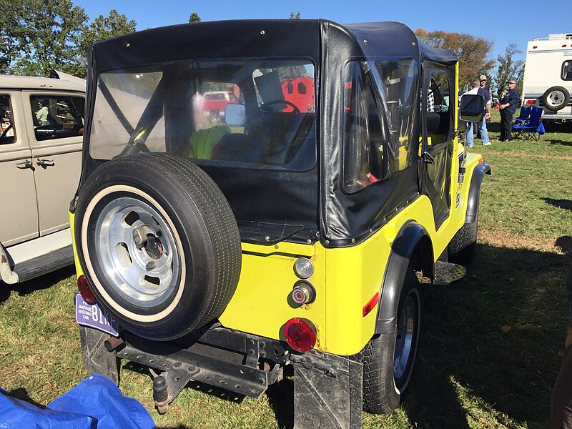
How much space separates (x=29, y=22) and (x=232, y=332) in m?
34.1

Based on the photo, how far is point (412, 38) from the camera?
2898 millimetres

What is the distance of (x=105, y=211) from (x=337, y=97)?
1241mm

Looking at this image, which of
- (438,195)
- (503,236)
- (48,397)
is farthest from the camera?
(503,236)

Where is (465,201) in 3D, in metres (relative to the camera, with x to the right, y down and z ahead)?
(1.83, -0.13, 4.68)

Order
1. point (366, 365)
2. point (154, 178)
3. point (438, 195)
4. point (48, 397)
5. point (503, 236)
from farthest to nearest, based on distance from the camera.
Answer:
1. point (503, 236)
2. point (438, 195)
3. point (48, 397)
4. point (366, 365)
5. point (154, 178)

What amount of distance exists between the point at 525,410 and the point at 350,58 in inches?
94.5

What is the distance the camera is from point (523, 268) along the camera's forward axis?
195 inches

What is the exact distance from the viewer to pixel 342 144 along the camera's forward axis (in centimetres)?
214

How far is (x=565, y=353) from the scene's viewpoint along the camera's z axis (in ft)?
5.40

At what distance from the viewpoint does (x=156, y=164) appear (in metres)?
2.09

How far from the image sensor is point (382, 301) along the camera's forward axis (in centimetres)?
238

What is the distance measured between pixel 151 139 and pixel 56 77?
4671mm

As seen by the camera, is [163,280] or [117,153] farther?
[117,153]

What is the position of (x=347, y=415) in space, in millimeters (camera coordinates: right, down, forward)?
(303, 987, 2252)

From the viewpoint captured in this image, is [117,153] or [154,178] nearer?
[154,178]

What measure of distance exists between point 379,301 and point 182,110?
148cm

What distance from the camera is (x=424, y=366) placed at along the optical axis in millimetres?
3314

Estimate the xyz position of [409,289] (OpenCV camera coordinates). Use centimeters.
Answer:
(74, 45, 277)

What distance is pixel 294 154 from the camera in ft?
7.31

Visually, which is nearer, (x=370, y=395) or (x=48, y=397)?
(x=370, y=395)

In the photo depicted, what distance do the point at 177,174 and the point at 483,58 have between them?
198 ft

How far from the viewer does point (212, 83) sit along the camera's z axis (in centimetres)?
243
